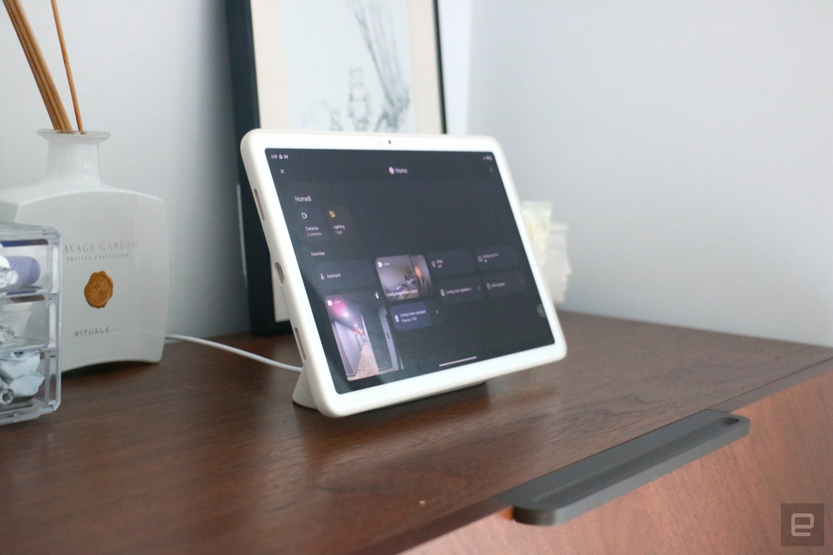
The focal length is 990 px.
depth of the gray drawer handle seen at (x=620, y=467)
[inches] 21.5 inches.
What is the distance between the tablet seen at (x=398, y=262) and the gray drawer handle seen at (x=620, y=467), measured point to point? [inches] 7.6 inches.
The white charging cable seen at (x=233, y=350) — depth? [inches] 29.7 inches.
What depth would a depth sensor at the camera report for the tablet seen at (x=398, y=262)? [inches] 25.1 inches.
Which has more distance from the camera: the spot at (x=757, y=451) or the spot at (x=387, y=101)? The spot at (x=387, y=101).
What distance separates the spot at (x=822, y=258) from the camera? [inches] 32.9 inches.
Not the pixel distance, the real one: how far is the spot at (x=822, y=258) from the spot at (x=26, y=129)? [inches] 25.3 inches.
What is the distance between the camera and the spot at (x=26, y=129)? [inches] 28.7 inches.
